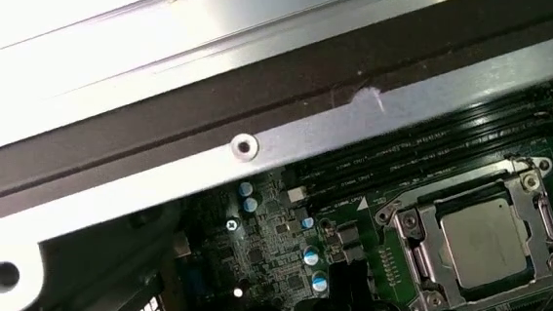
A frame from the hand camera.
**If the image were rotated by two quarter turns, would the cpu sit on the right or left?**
Left.

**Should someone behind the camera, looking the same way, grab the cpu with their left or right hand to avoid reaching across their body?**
Right.

